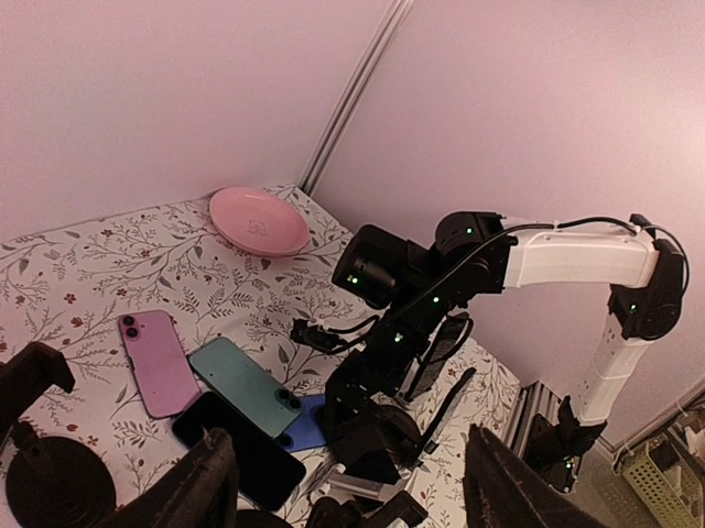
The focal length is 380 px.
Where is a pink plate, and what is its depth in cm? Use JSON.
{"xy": [250, 217], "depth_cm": 70.7}
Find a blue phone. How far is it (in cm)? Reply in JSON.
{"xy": [302, 435], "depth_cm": 41.4}
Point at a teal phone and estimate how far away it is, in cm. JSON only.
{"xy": [228, 371], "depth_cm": 43.1}
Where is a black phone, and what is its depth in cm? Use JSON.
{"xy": [270, 473], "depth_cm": 35.2}
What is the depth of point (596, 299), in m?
0.640
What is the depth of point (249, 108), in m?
0.625
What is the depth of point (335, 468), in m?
0.389
